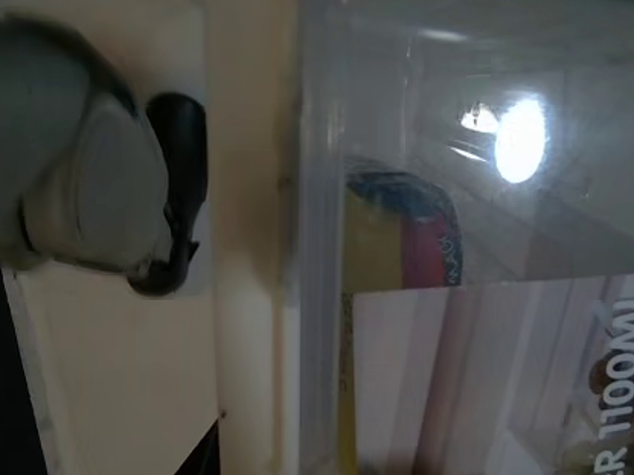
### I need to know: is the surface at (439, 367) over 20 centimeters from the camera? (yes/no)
No

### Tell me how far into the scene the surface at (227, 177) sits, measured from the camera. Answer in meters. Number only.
0.065

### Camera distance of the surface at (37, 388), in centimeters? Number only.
67.2

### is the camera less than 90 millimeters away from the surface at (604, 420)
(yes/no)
Yes

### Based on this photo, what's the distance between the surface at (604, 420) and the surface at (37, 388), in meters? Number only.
0.703

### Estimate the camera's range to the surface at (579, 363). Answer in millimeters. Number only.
65

